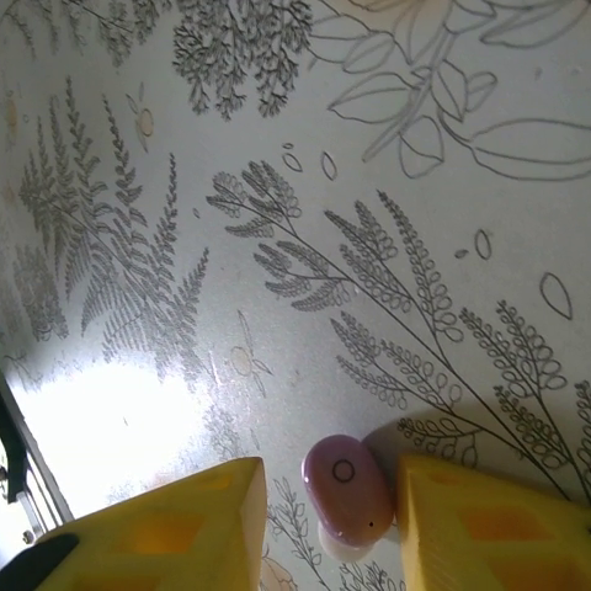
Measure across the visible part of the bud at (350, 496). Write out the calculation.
Real size ≈ 1.5 cm
Edge pixels: (315, 506), (387, 486)
Size in the image = sqrt((387 - 315)^2 + (506 - 486)^2) = 75 px
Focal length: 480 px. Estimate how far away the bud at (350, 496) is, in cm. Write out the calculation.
Depth = focal length * real size / size in the image = 480 * 1.5 / 75 = 9.6 cm
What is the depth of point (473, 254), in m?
0.076
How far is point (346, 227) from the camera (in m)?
0.093
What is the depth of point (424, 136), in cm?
7.8
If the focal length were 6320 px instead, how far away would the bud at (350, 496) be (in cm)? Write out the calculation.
Depth = focal length * real size / size in the image = 6320 * 1.5 / 75 = 126.4 cm
